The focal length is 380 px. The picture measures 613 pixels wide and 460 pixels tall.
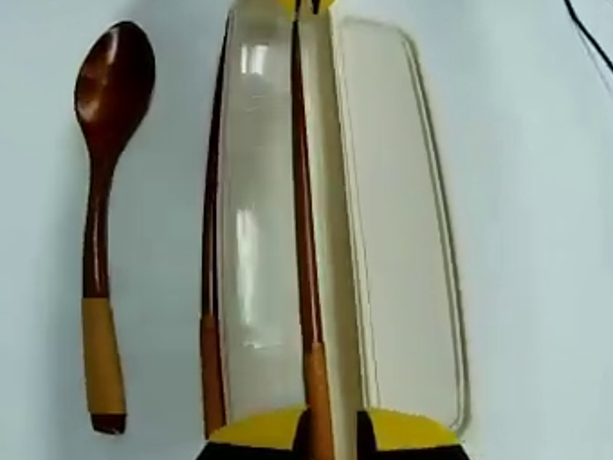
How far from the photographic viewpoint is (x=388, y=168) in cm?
19.1

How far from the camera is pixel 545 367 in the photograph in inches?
7.46

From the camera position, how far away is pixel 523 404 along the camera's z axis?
0.588 feet

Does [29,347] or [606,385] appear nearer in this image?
[29,347]

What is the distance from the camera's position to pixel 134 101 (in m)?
0.15

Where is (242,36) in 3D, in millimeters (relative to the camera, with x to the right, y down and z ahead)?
(-35, -102, 182)

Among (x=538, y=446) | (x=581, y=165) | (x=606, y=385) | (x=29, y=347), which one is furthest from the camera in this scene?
(x=581, y=165)

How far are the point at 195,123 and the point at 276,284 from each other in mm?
84

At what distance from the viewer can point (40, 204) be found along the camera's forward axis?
0.467 ft

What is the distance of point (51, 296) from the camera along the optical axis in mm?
135

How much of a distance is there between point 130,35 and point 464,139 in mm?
195

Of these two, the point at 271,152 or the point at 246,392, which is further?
the point at 271,152

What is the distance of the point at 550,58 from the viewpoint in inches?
10.90

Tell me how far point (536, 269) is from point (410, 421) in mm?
165

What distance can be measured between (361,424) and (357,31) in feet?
0.69

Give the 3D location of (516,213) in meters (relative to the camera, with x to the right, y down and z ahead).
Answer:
(0.129, -0.011, 0.210)

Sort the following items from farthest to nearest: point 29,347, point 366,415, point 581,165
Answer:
point 581,165
point 29,347
point 366,415

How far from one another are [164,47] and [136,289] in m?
0.12

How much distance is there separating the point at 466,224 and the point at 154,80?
0.18 m

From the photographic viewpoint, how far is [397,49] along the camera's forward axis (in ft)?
0.71

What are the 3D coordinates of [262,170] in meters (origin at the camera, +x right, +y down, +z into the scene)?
(-0.020, -0.027, 0.170)

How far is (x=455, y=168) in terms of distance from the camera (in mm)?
205

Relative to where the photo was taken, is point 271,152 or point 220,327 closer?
point 220,327
